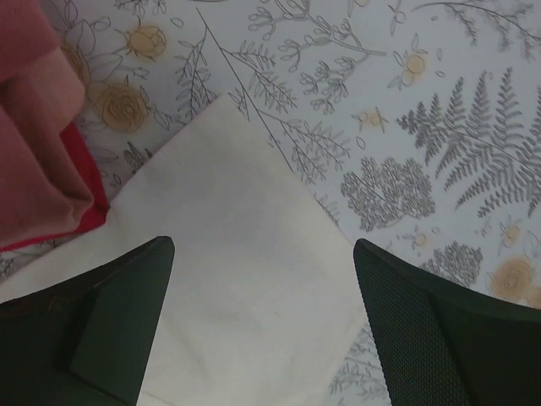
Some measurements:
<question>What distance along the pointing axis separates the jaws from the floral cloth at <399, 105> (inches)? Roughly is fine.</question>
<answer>The floral cloth at <399, 105>: 4in.</answer>
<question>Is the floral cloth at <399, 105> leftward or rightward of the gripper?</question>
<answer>The answer is right.</answer>
